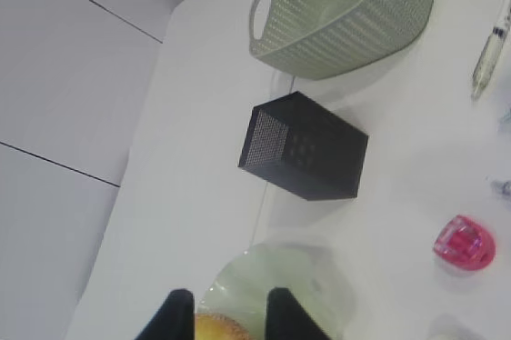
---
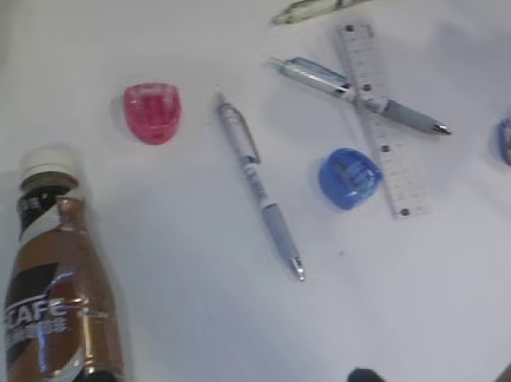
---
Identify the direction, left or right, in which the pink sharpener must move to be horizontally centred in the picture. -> right
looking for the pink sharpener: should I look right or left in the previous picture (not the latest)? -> right
